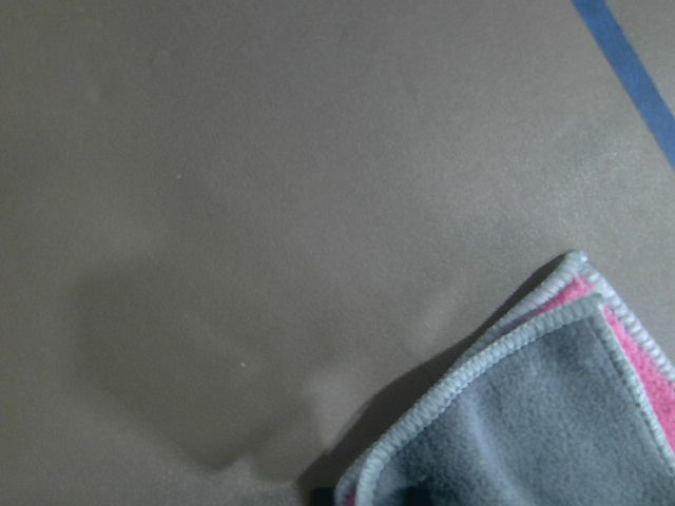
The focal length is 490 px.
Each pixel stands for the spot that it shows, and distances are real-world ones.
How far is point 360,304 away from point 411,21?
3.45 inches

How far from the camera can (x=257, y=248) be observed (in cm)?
14.7

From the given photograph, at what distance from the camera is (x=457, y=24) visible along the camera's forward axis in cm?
15.1

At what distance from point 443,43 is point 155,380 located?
13.4 centimetres

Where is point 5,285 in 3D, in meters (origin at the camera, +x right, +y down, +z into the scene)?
(-0.092, 0.008, 0.135)

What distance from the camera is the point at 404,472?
0.153 metres

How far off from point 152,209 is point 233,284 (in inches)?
1.24

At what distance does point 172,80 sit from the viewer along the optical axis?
138mm

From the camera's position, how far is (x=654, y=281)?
0.172m

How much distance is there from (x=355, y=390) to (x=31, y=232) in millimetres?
105

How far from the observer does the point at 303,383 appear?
153mm

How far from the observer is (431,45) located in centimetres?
15.0

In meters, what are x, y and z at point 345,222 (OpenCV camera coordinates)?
(0.002, -0.010, 0.151)

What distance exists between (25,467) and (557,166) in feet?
0.614

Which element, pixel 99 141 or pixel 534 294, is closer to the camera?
pixel 99 141

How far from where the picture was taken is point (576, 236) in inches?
6.50

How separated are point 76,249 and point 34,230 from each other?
1.2cm

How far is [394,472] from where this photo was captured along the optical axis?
0.153m

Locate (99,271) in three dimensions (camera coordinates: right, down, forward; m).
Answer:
(-0.068, 0.004, 0.139)

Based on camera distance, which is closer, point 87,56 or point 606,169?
point 87,56
